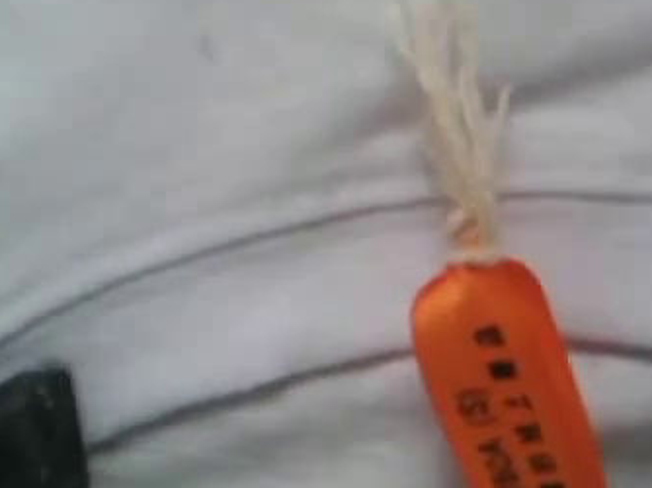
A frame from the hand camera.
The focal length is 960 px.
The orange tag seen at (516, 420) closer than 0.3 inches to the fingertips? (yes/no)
No.

